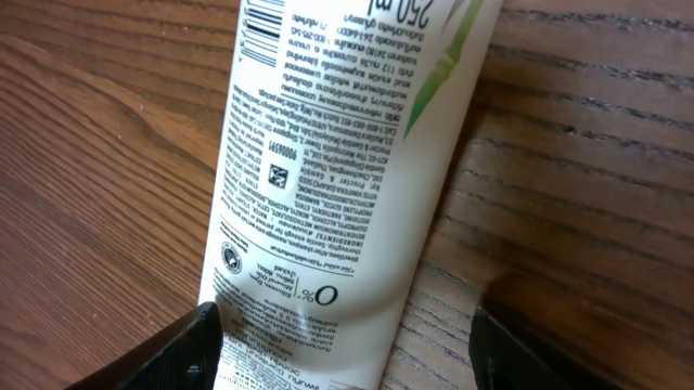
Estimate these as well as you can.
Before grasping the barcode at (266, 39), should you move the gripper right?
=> nope
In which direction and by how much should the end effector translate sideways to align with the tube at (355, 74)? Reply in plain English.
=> The side-to-side move that centers the gripper on the tube is 0.2 cm to the right.
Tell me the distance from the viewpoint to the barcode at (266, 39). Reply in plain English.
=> Seen from the camera, the barcode at (266, 39) lies at a depth of 6.2 cm.
